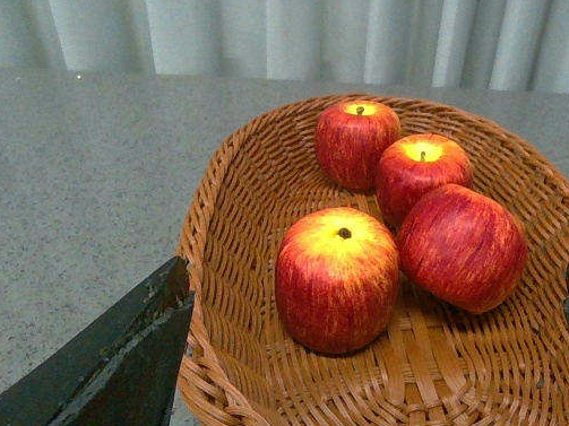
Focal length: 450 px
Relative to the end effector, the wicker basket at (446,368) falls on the right.
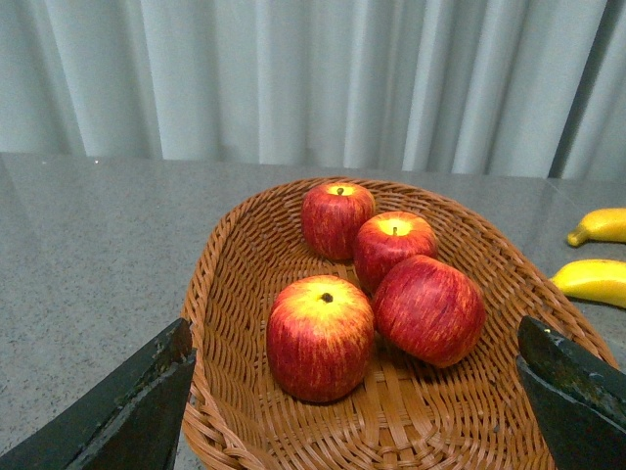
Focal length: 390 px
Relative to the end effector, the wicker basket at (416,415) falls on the right.
